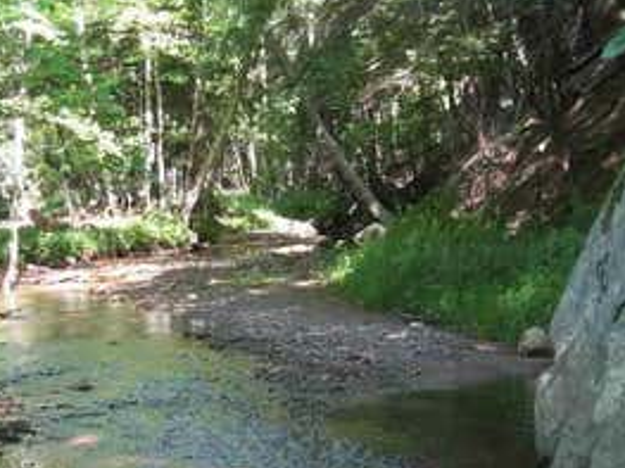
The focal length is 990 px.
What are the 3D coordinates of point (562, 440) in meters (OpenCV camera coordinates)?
(1.53, 1.27, 6.31)

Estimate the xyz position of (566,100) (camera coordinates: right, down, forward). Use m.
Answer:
(4.48, -2.37, 17.89)

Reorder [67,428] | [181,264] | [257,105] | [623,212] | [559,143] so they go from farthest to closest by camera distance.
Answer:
[257,105] → [181,264] → [559,143] → [67,428] → [623,212]

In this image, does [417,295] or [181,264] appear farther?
[181,264]

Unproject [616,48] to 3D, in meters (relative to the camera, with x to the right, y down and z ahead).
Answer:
(0.93, -0.57, 3.09)

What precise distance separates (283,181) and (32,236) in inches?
861

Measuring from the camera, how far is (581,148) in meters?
16.2

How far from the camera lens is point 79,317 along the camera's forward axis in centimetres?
1528

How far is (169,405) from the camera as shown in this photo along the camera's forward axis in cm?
905

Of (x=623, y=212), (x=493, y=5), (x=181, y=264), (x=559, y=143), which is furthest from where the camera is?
(x=181, y=264)

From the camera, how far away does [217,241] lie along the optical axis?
96.0 ft

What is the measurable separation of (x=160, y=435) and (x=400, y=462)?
6.55ft

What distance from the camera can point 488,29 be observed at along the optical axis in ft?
49.1

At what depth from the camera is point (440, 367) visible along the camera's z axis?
10.7 metres

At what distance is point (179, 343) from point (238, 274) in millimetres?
7751

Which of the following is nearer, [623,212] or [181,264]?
[623,212]

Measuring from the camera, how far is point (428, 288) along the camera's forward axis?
47.3 ft

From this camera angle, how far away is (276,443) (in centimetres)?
769

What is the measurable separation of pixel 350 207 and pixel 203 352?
15.0 metres

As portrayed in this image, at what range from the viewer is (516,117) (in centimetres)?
1931

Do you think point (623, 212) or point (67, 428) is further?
point (67, 428)

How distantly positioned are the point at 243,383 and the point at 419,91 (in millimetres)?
13181

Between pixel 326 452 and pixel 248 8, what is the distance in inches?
404
